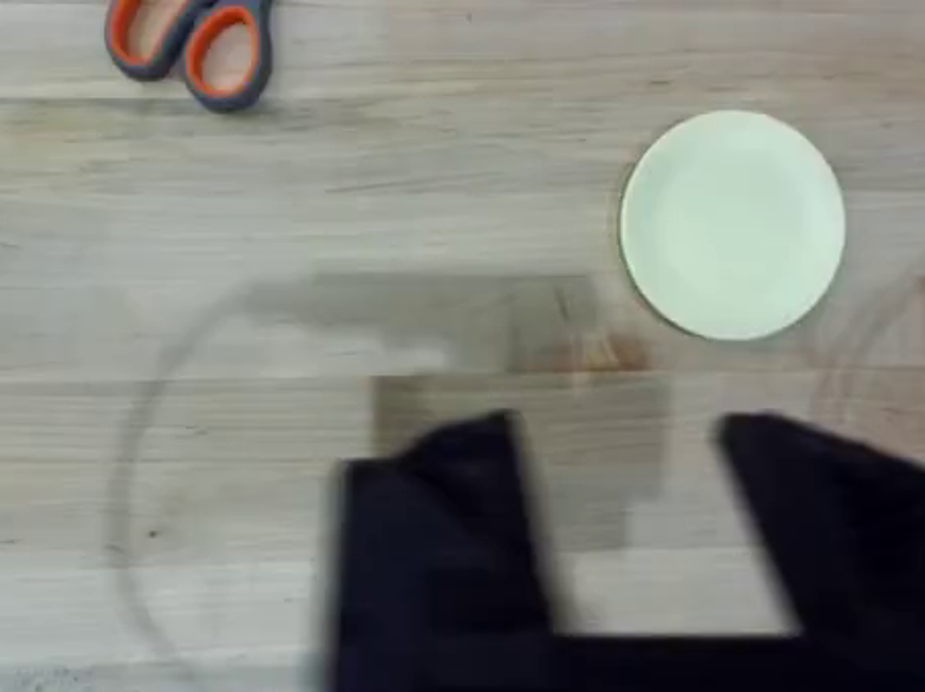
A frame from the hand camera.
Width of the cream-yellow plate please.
4.5 inches.

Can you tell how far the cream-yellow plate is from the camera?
14.9 inches.

